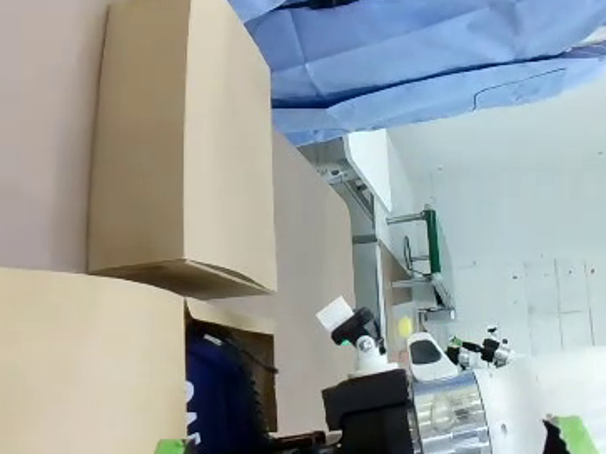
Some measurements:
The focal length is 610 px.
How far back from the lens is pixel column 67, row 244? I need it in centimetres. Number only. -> 42.3
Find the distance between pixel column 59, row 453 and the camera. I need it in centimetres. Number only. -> 27.8
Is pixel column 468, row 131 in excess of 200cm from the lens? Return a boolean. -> true
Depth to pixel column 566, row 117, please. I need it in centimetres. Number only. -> 308.8
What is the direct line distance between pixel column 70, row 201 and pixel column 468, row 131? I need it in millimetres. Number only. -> 3121
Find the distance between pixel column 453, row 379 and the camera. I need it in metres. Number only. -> 0.423
